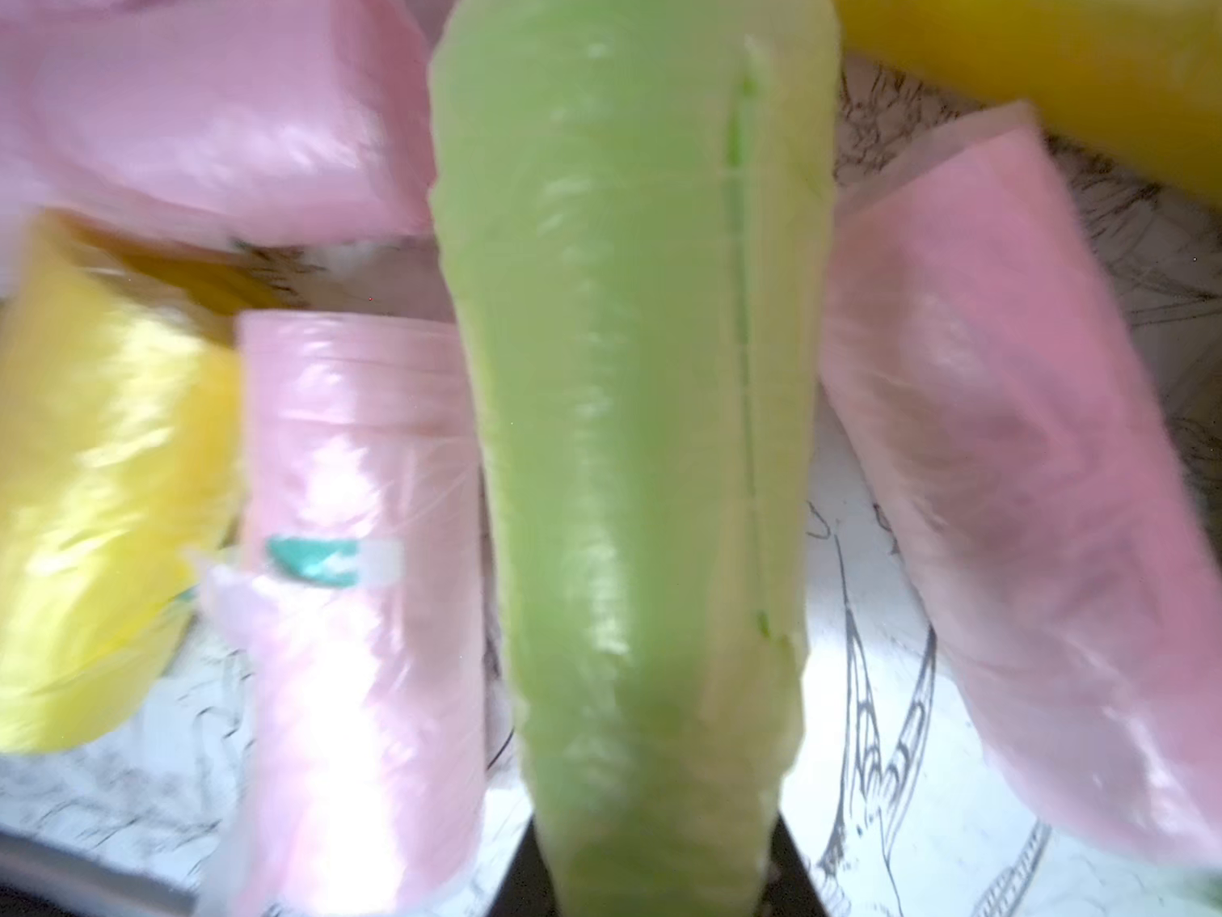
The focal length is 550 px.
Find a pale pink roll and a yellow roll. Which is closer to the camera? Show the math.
Pale pink roll: pixel (992, 394), depth: about 9.8 cm
Yellow roll: pixel (103, 492), depth: about 12.9 cm
Comparison: 9.8 < 12.9
Closer: pale pink roll
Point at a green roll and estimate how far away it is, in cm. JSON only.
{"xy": [636, 107], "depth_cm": 5.4}
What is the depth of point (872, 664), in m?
0.15
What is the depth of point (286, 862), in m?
0.13
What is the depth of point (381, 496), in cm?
12.0
